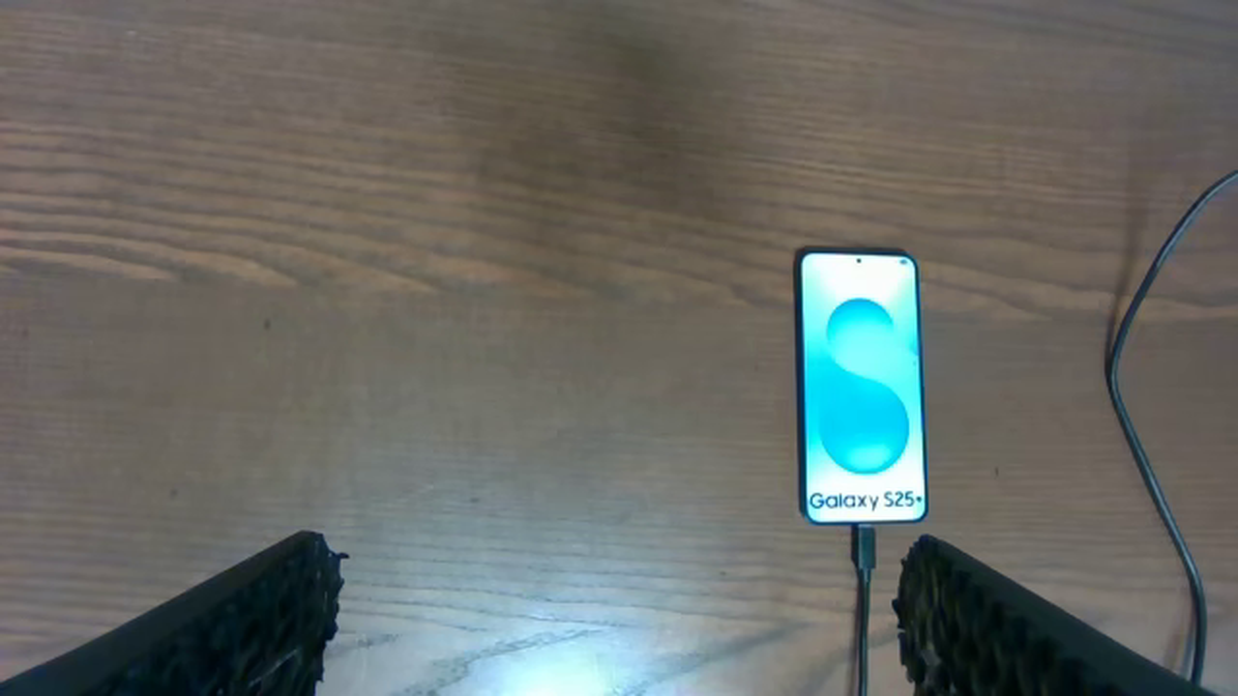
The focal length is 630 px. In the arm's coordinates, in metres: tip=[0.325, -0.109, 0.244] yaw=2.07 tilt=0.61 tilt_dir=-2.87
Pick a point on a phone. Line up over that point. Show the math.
Phone: at (857, 283)
Going straight down, the gripper lands at: (547, 473)
Gap right in the picture ≈ 0.177 m
Gap up in the picture ≈ 0.111 m
Picture right, in the arm's axes = (cos(yaw), sin(yaw)) = (cos(2.07), sin(2.07)) = (-0.479, 0.878)
Picture up, in the arm's axes = (-sin(yaw), cos(yaw)) = (-0.878, -0.479)
Move = gap right * picture right + gap up * picture up = 0.177 * (-0.479, 0.878) + 0.111 * (-0.878, -0.479) = (-0.182, 0.102) m
Target = tip + move = (0.325, -0.109) + (-0.182, 0.102) = (0.143, -0.007) m
Length of the move = sqrt((-0.182)^2 + 0.102^2) = 0.209 m
Lined up to begin with (within 0.02 m)? 0.209 >= 0.02, so no
